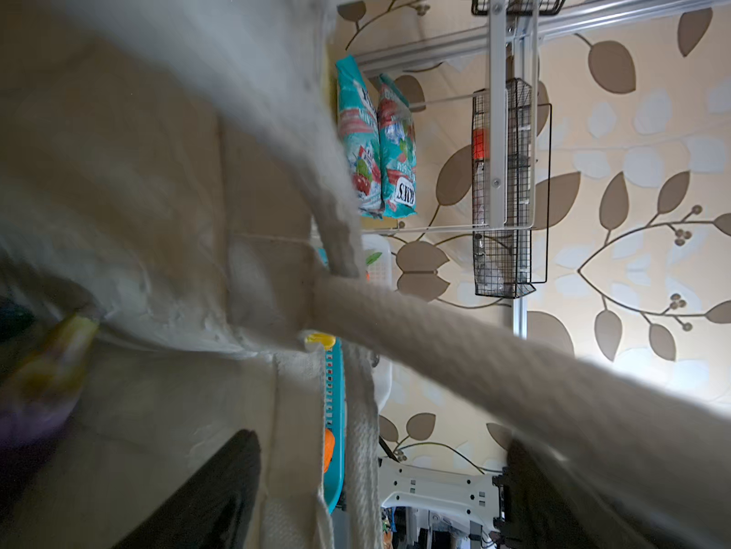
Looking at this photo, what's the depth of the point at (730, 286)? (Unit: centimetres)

About 56.9 cm.

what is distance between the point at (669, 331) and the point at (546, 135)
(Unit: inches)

About 18.8 in, straight-line.

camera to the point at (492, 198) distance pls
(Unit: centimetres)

Somewhere near 26.6 cm.

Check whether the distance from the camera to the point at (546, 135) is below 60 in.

yep

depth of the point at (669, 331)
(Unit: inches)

Roughly 24.2 in from the viewpoint.

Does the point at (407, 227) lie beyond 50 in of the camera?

nope

